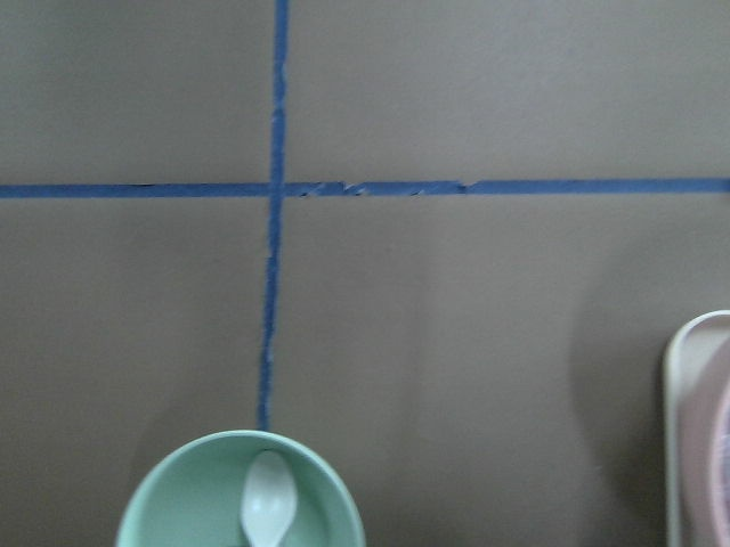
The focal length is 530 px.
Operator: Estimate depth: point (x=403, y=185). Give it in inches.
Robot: 14.4 inches
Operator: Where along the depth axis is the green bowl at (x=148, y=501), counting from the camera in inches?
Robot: 11.8 inches
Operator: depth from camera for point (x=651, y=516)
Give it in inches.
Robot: 12.9 inches
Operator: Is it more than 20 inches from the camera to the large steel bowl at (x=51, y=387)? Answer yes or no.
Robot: not found
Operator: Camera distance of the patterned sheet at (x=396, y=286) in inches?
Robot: not in view
